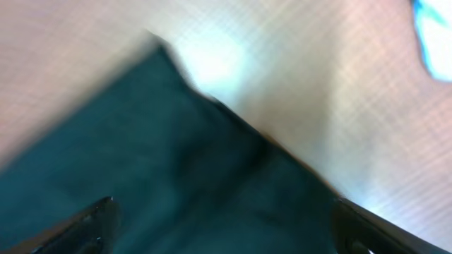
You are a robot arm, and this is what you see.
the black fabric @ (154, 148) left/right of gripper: Left
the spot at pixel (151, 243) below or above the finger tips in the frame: Below
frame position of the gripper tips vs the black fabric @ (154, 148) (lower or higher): Lower
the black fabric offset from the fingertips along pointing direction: 97 mm
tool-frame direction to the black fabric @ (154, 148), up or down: Down
